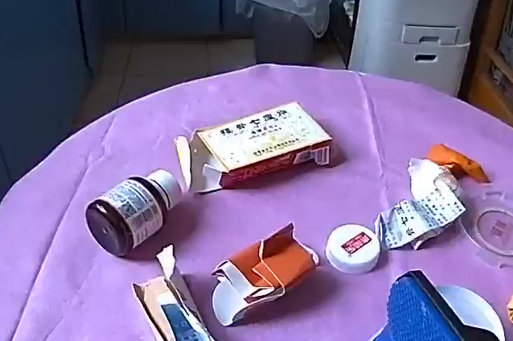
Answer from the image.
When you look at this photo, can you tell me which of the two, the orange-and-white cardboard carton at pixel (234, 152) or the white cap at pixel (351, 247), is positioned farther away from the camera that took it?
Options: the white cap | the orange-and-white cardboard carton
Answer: the orange-and-white cardboard carton
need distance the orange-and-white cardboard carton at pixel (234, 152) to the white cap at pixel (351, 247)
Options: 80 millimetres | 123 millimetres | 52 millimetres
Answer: 123 millimetres
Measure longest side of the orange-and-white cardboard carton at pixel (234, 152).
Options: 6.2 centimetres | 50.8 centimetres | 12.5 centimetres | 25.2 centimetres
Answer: 12.5 centimetres
